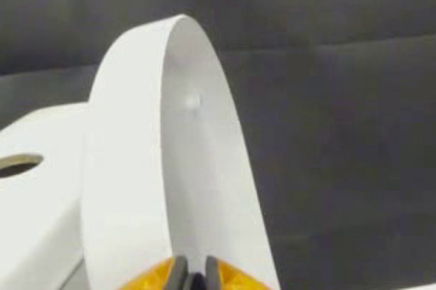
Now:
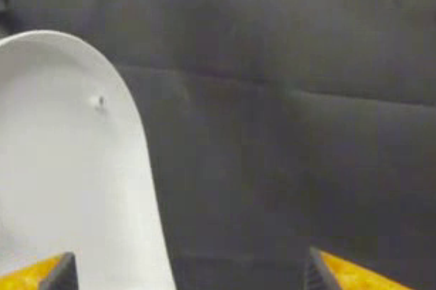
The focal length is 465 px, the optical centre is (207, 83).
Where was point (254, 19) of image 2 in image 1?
out of view
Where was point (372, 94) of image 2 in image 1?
[393, 35]
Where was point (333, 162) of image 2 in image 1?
[371, 113]
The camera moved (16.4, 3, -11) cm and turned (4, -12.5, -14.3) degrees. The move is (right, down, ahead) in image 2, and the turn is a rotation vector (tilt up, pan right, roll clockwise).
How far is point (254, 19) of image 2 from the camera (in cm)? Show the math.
Same point in image 1: out of view, so can't triangulate
Depth ≈ 69.1 cm
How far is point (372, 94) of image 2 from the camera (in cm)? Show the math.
Same point in image 1: (393, 35)
Lens distortion: too large to triangulate
Depth ≈ 69.3 cm
